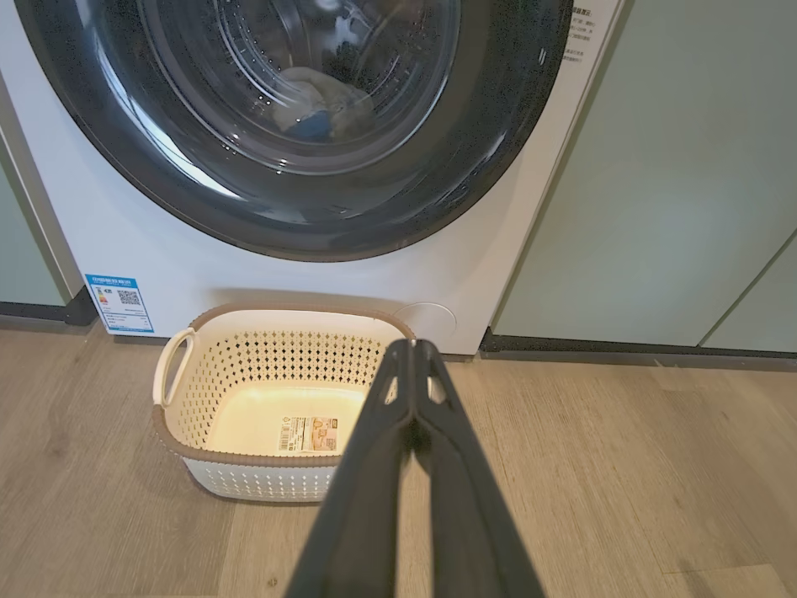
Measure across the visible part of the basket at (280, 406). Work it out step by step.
Actual span ≈ 23.7 cm
Endpoints: (278, 500), (284, 309)
Span in pixels = √((284 − 278)² + (500 − 309)²) = 191 px
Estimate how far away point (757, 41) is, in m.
0.416
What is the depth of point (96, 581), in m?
0.410
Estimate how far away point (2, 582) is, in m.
0.392
